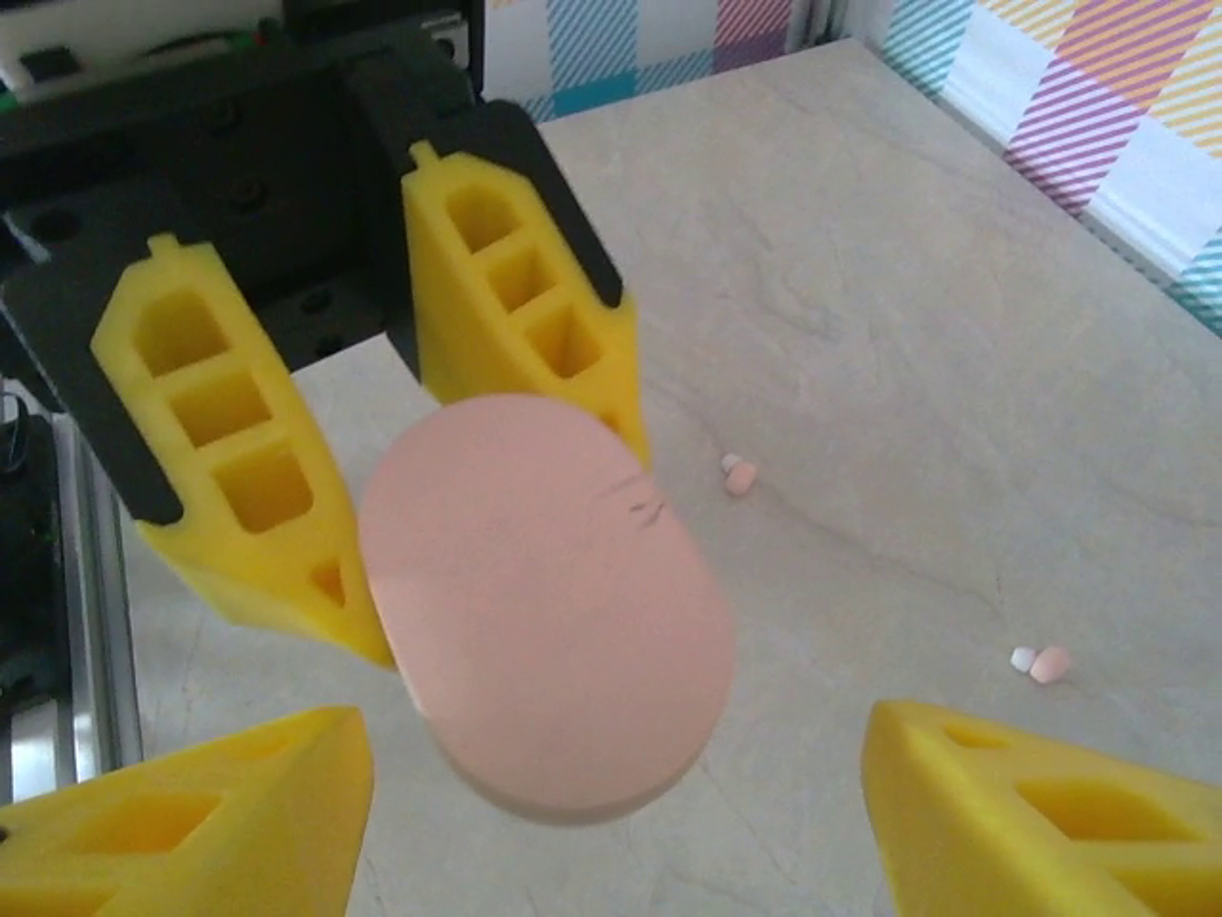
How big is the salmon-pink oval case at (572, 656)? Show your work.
True size ≈ 5.7 cm
Opposite edges: (441, 412), (649, 799)
Size in the image = √((649 - 441)² + (799 - 412)²) = 439 px
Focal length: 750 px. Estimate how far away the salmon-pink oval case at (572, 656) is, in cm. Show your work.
Depth = focal length · true size / size in the image = 750 · 5.7 / 439 = 9.7 cm
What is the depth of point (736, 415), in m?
0.479
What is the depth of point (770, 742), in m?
0.370
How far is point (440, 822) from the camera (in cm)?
35.3
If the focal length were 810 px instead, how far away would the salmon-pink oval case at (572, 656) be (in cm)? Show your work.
Depth = focal length · true size / size in the image = 810 · 5.7 / 439 = 10.5 cm
